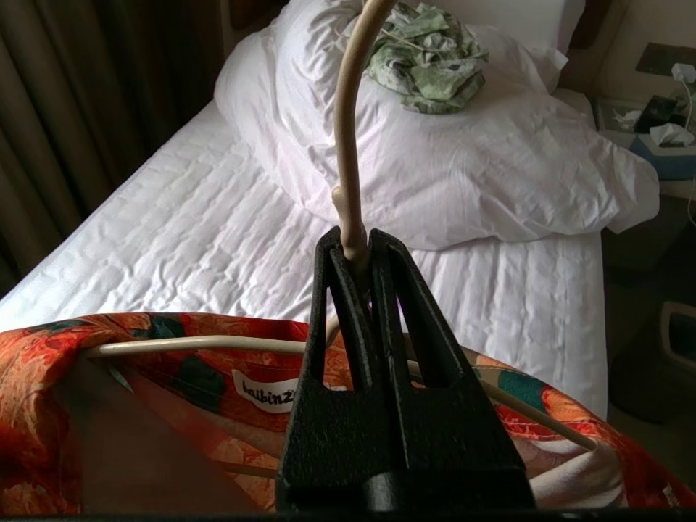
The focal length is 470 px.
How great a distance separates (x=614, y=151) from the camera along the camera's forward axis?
1072 millimetres

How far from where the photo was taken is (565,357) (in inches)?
34.96

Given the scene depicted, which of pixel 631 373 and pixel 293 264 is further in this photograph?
pixel 631 373

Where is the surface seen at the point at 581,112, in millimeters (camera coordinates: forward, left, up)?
(1498, -734, 472)

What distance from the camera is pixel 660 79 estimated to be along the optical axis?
155.2 cm

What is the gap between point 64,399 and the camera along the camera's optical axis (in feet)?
0.452

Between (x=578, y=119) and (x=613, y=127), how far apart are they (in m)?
0.545

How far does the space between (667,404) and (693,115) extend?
3.042 feet

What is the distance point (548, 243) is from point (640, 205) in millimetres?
229

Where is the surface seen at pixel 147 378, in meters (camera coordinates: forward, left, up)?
(0.152, 0.067, -0.039)

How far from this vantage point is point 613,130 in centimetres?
149.7

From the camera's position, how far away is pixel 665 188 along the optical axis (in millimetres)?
1403

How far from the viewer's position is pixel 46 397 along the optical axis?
5.25 inches

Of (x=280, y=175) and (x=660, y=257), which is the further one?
(x=660, y=257)

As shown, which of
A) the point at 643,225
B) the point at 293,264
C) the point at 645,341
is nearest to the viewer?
the point at 293,264

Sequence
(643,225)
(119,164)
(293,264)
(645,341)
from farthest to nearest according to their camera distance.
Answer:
(119,164), (643,225), (645,341), (293,264)

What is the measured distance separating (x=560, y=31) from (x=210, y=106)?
3.406 ft

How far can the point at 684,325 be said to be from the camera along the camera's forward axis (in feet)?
4.427

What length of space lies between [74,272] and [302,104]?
0.619 meters

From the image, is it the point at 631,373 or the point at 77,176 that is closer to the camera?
the point at 631,373

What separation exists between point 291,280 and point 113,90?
1.299m

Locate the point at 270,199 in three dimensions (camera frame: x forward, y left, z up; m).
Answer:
(1.160, 0.196, 0.156)

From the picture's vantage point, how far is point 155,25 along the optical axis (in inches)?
72.44
